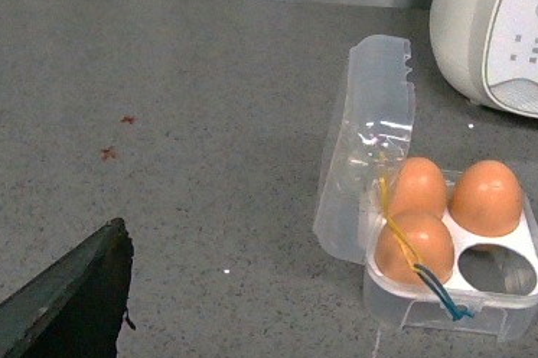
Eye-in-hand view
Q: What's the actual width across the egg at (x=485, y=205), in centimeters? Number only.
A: 3.8
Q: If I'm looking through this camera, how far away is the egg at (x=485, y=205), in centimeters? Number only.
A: 32.1
